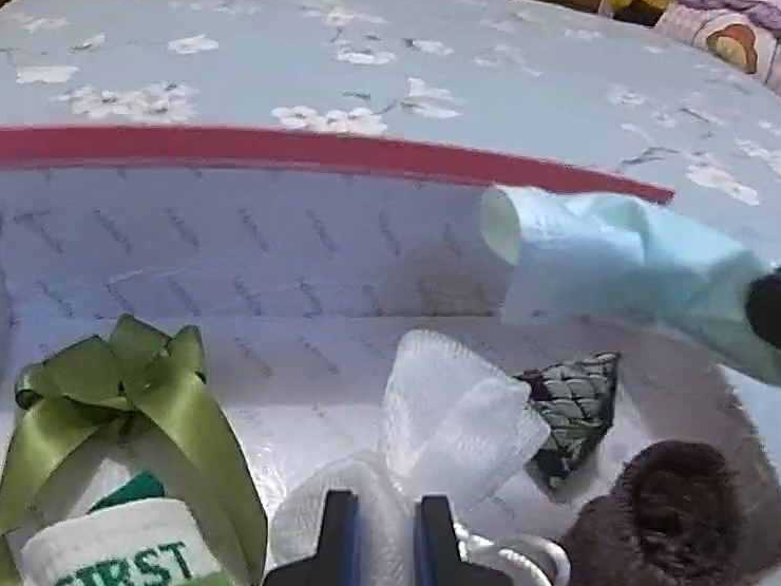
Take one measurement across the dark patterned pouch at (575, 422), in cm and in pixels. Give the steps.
Actual span ≈ 4.2 cm
Endpoints: (565, 362), (584, 468)
Span in the image = √((584 - 565)² + (468 - 362)²) = 108 px
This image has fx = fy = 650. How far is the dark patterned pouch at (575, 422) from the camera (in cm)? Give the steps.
Depth = focal length × actual span / span in the image = 650 × 4.2 / 108 = 25.3 cm
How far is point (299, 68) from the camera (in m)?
0.57
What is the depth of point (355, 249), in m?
0.26
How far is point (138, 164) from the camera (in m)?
0.20
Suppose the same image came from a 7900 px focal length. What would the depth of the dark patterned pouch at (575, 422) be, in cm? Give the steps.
Depth = focal length × actual span / span in the image = 7900 × 4.2 / 108 = 307.2 cm
